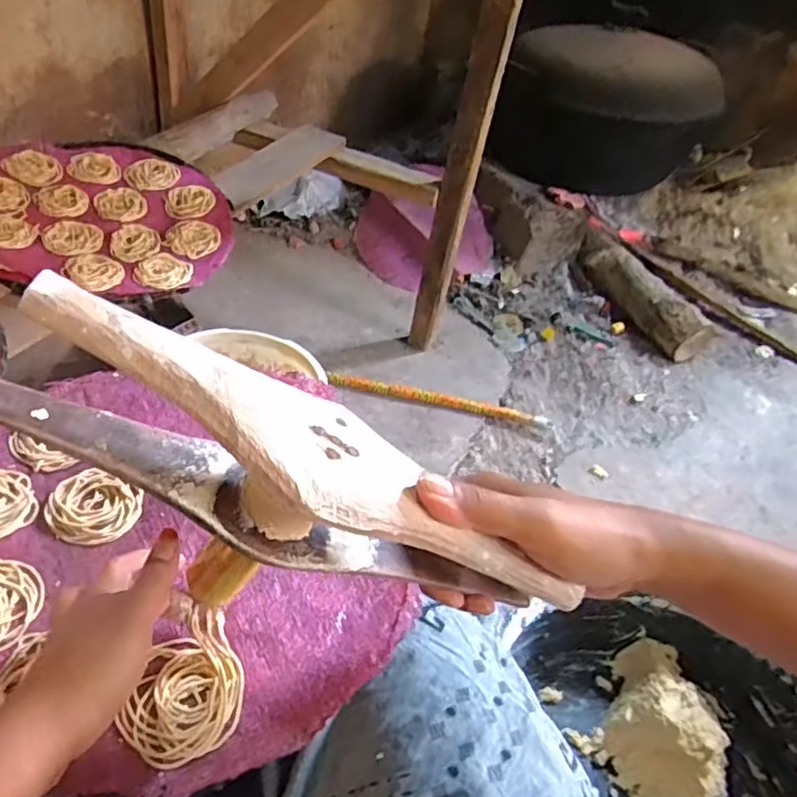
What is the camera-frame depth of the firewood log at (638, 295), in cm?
137.6
